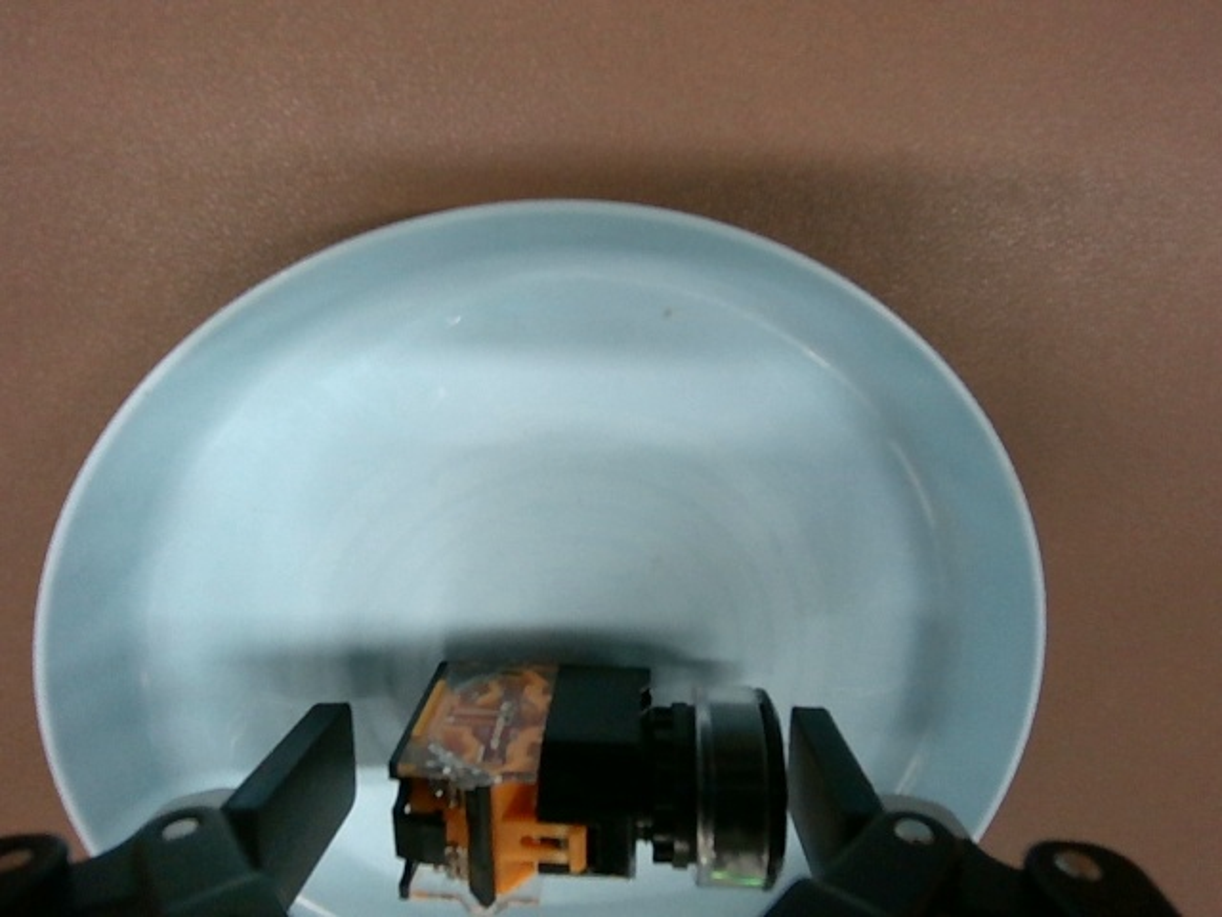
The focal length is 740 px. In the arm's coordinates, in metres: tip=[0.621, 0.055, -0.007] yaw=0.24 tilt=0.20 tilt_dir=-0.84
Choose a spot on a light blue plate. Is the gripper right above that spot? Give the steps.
Light blue plate: pixel (554, 428)
Spot straight below the gripper: (570, 746)
Offset right in the image ~ -0.001 m
Offset up in the image ~ 0.073 m
Image right, in the arm's axes = (cos(yaw), sin(yaw)) = (cos(0.24), sin(0.24)) = (0.971, 0.238)
Image up, in the arm's axes = (-sin(yaw), cos(yaw)) = (-0.238, 0.971)
Move = offset right * image right + offset up * image up = -0.001 * (0.971, 0.238) + 0.073 * (-0.238, 0.971) = (-0.018, 0.071) m
Target = tip + move = (0.621, 0.055) + (-0.018, 0.071) = (0.603, 0.126) m
Length of the move = sqrt((-0.018)**2 + 0.071**2) = 0.073 m
Lined up (within 0.02 m)? 0.073 >= 0.02, so no
